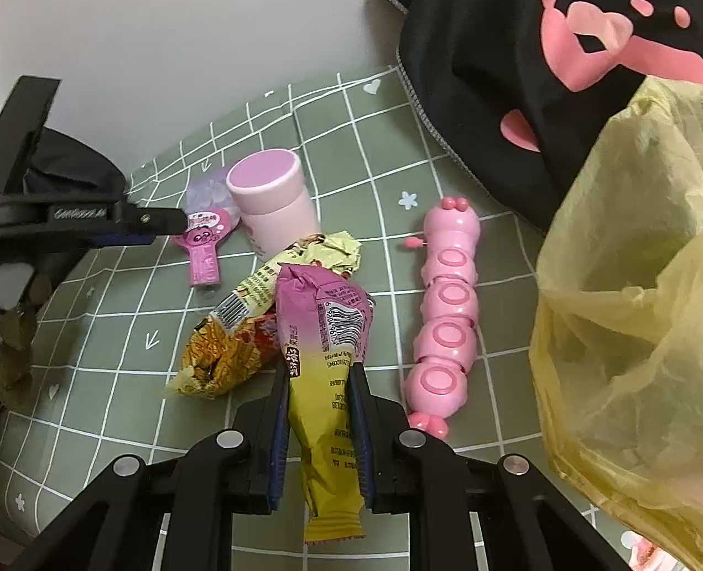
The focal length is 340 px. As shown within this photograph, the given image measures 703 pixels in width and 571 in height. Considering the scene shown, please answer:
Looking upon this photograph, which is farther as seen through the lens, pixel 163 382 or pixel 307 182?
pixel 307 182

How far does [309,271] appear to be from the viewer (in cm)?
15.1

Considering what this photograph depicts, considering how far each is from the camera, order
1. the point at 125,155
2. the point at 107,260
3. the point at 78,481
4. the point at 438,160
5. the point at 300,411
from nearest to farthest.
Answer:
the point at 300,411 < the point at 78,481 < the point at 438,160 < the point at 107,260 < the point at 125,155

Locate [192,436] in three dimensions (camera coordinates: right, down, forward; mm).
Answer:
(-87, 85, 162)

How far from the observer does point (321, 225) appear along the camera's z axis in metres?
0.26

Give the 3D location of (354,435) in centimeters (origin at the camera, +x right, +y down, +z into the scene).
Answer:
(0.1, 4.4, 9.5)

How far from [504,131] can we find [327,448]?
8.38 inches

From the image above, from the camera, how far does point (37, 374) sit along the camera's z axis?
19.2cm

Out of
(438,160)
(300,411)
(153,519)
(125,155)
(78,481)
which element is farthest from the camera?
(125,155)

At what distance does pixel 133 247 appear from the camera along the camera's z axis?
0.27 metres

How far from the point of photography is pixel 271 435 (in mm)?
81

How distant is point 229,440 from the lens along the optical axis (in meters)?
0.07

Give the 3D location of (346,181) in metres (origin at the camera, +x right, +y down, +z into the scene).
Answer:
(-0.003, -0.082, 0.260)

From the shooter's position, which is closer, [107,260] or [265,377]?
[265,377]

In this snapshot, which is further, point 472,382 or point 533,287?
point 533,287

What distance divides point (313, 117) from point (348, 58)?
85mm

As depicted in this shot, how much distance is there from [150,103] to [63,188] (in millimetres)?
148

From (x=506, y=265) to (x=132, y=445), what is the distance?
262 mm

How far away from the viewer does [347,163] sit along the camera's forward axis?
257 millimetres

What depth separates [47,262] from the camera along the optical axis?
0.25 metres

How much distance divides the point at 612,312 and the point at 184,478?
124 millimetres

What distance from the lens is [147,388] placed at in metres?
0.18

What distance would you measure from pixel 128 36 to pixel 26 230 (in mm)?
269
